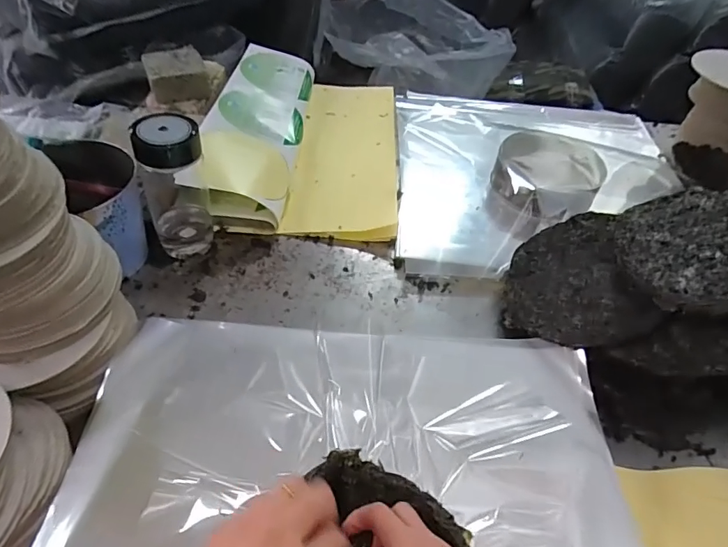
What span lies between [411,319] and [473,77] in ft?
3.73

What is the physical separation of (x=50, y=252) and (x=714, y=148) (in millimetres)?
972

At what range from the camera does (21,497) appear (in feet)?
1.22

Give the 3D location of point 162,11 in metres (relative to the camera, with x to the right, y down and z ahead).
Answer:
(-0.657, -0.853, 1.533)

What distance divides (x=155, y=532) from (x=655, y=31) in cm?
200.0

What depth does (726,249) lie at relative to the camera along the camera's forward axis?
492 mm

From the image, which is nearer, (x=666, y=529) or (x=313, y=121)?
(x=666, y=529)

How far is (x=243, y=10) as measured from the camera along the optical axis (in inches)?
67.58

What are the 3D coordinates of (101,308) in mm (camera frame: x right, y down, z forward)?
(-250, 33, 449)

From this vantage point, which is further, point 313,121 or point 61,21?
point 61,21

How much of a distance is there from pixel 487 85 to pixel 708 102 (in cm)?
73.1

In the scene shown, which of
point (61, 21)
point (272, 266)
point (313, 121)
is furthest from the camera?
point (61, 21)

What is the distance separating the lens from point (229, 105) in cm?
81.7

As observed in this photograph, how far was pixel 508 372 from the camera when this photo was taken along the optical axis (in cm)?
52.2

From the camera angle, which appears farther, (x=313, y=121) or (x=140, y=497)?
(x=313, y=121)

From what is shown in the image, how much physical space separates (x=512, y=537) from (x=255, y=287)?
420 mm

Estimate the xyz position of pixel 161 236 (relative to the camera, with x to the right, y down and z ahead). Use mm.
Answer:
(-281, -51, 653)

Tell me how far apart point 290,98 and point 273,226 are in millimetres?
337

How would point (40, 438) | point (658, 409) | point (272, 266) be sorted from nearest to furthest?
point (40, 438) < point (658, 409) < point (272, 266)

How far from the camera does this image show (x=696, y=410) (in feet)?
1.69

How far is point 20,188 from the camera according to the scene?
355 millimetres

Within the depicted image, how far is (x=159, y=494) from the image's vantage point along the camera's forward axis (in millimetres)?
421

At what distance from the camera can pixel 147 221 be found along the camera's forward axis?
2.097 ft
